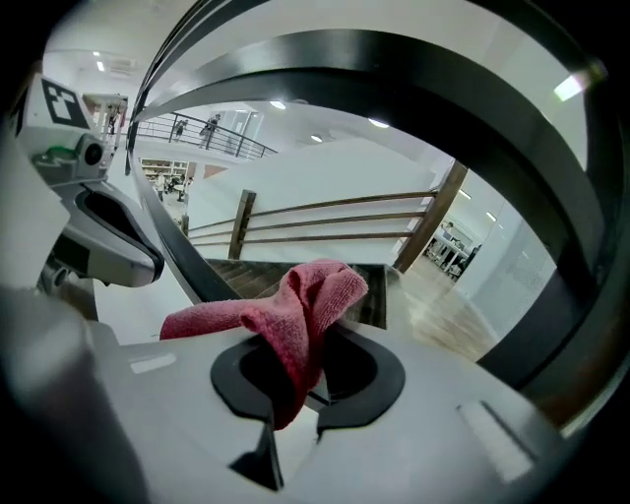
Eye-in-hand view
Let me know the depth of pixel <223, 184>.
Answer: approx. 2.03 meters
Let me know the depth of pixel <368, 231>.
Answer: approx. 1.30 meters
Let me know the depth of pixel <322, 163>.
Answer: approx. 1.38 meters
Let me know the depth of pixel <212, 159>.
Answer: approx. 3.72 meters
